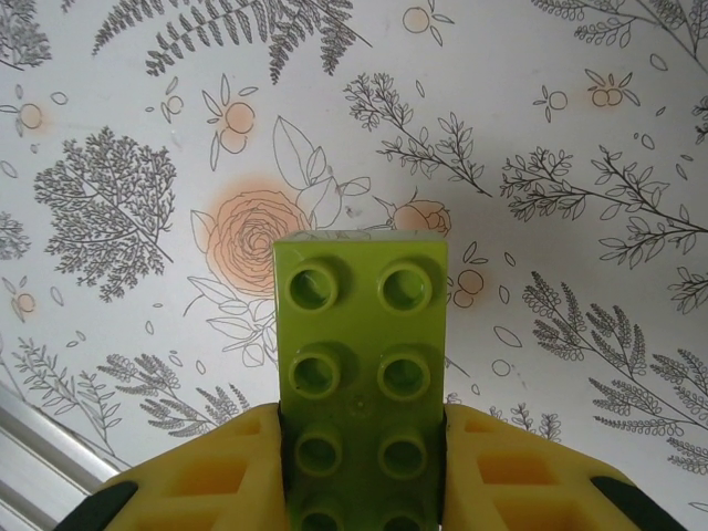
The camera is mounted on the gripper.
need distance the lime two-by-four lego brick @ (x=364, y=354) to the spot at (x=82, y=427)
15.6 centimetres.
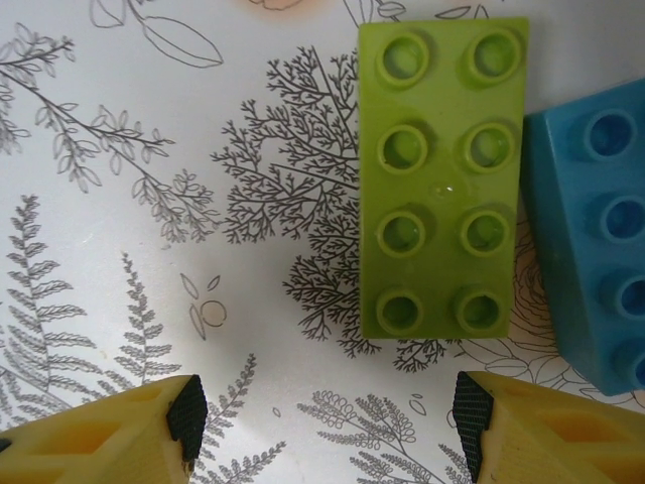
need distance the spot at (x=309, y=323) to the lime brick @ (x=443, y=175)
5.2 centimetres.
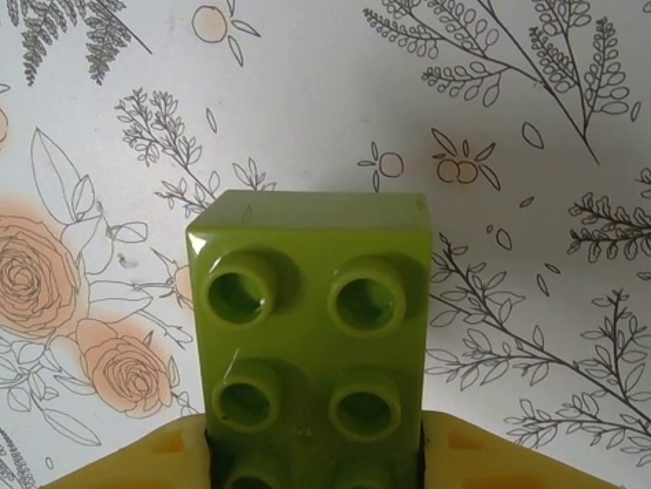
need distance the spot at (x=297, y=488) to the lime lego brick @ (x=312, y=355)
2.3 centimetres.
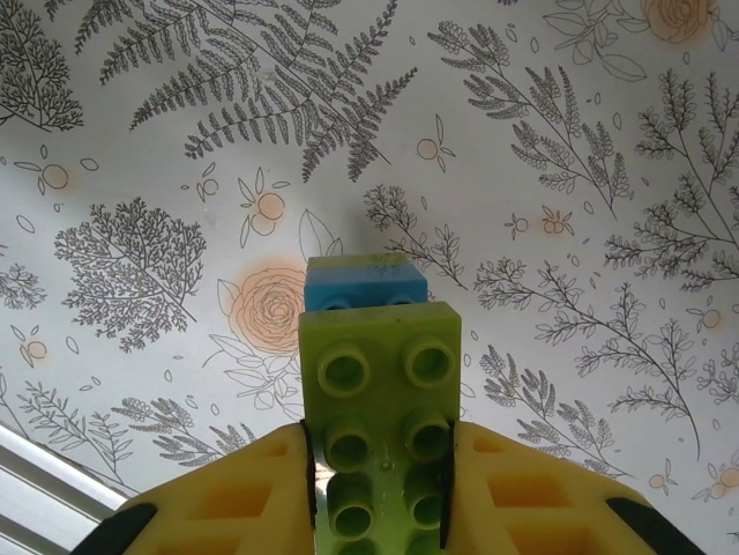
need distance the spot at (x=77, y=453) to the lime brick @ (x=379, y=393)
18.1 centimetres.
